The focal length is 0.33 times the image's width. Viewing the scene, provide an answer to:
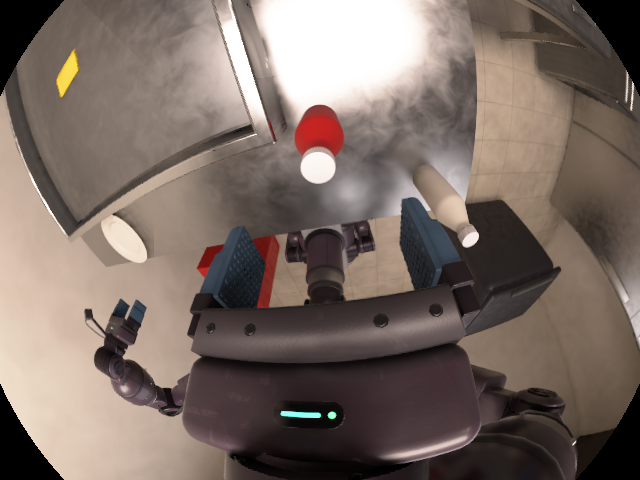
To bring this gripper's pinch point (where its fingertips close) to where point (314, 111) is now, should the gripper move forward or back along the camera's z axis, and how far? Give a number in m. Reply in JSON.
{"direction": "forward", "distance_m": 0.144}

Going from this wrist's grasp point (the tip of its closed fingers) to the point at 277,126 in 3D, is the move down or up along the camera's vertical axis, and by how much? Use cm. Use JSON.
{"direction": "up", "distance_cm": 17.9}

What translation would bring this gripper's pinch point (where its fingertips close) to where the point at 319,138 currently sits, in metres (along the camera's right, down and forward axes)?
(-0.004, -0.113, 0.092)

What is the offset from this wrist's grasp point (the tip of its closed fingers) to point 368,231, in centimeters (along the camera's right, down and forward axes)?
(26.7, -4.4, 102.6)

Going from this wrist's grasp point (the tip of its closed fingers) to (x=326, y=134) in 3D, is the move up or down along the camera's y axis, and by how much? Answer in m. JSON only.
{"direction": "up", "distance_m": 0.122}

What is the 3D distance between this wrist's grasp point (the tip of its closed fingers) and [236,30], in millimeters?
298

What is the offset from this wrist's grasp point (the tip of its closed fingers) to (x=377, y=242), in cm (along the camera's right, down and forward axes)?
(51.0, 2.5, 170.8)

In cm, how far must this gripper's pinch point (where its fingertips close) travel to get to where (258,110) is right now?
23.5

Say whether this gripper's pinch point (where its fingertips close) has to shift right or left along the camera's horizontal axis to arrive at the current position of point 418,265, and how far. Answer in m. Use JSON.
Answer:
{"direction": "right", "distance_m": 0.045}

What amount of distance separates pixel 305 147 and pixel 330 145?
0.097 ft

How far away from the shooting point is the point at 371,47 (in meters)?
0.261

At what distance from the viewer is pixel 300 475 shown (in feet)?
0.088

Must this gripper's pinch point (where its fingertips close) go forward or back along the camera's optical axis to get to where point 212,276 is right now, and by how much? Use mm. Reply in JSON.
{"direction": "back", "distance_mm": 34}

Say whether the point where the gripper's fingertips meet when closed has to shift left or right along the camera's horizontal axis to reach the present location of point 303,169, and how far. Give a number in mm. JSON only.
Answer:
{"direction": "left", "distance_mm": 19}

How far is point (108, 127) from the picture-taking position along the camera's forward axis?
280 millimetres

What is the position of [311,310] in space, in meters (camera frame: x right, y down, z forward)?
(-0.003, 0.023, 0.066)

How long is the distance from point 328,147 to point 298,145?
5.9 centimetres

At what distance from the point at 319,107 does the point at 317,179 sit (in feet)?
0.633

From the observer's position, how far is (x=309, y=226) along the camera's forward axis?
0.555 meters

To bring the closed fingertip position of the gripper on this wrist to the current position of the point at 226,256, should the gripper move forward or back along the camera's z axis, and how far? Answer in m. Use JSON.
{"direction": "back", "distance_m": 0.024}
